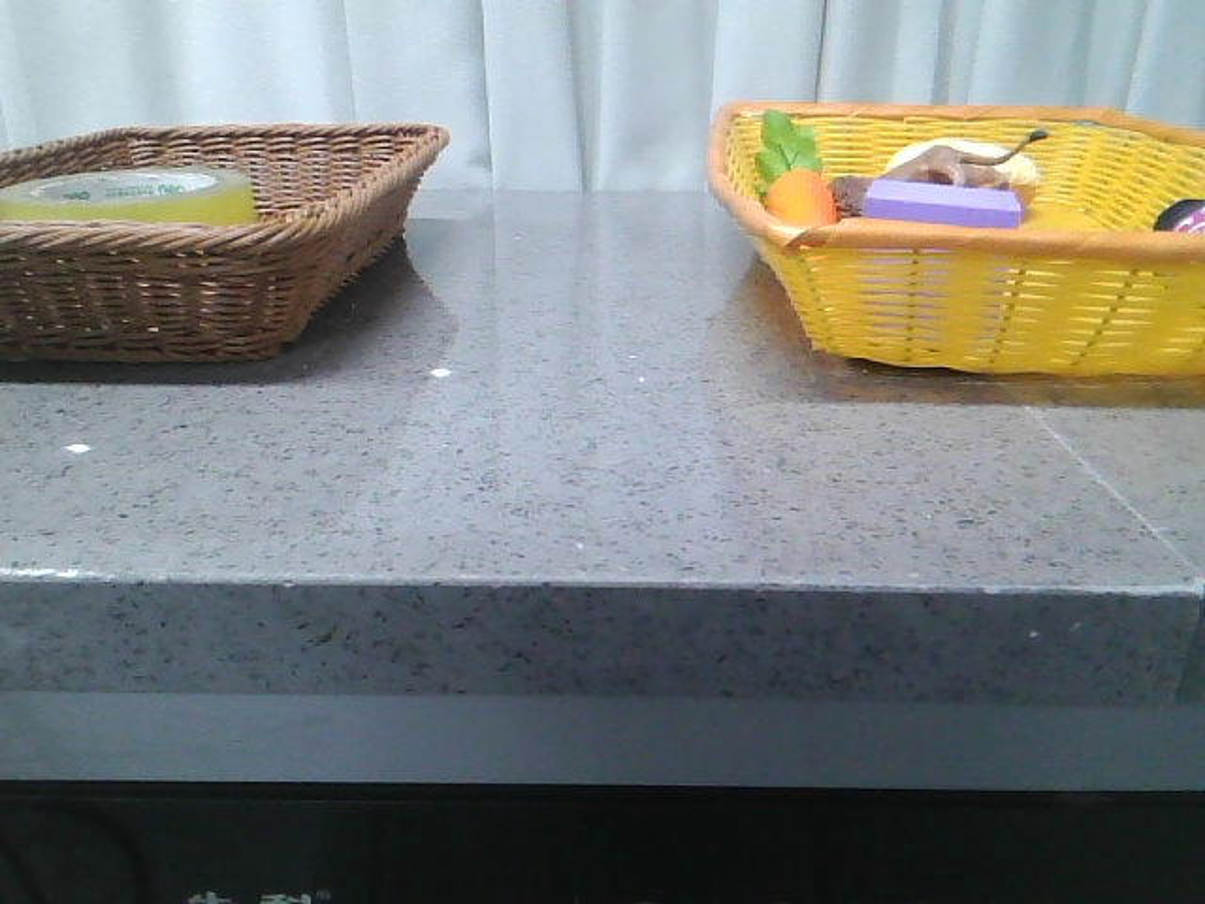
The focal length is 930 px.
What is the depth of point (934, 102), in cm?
83.2
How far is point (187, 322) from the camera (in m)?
0.387
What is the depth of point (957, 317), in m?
0.354
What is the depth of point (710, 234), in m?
0.859
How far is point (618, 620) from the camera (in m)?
0.256
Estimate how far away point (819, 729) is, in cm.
29.5
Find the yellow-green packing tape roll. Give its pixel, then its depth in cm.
(89, 196), 46.9 cm
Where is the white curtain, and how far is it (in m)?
(528, 95), 0.799 m
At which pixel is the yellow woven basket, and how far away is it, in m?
(1087, 283), 0.339 m
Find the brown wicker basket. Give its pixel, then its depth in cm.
(326, 194), 65.7 cm
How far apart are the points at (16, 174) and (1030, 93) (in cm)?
77.3
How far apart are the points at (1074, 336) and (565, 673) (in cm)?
23.6
